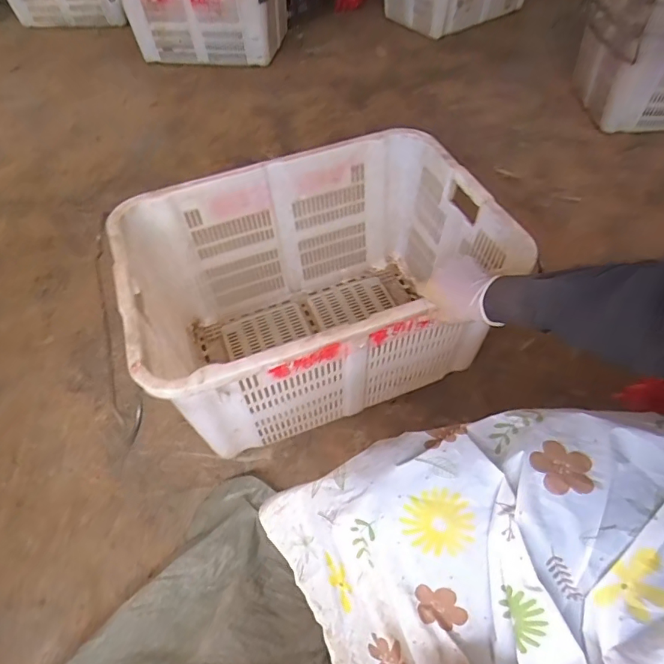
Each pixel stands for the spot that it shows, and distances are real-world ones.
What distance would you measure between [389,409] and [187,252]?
55.5 cm

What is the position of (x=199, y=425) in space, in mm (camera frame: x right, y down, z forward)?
(-229, 161, 809)

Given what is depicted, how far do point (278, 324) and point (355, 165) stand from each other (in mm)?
404

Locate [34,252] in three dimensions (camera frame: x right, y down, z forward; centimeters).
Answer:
(-84.3, -22.5, 133.0)

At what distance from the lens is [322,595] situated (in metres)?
0.568

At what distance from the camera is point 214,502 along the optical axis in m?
0.872

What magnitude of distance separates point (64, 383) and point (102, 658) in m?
0.574

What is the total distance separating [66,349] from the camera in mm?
1125

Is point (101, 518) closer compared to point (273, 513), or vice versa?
point (273, 513)

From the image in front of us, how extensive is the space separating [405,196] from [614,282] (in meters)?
0.691

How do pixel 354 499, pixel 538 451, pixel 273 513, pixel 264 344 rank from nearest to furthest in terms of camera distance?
pixel 538 451 < pixel 354 499 < pixel 273 513 < pixel 264 344

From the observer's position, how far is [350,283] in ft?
3.932

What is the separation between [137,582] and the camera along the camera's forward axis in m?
0.812

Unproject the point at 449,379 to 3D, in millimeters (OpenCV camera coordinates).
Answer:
(255, 102, 1015)

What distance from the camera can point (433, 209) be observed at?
3.341 feet

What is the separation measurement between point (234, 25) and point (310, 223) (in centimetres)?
127.5

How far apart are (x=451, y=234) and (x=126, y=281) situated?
0.637 meters

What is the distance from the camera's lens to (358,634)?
1.690ft

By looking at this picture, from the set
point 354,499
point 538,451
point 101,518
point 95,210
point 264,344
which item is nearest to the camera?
point 538,451

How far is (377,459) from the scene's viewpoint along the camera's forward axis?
0.482m

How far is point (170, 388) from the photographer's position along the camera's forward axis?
0.650 metres

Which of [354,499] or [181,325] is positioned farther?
[181,325]

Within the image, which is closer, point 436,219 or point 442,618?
point 442,618
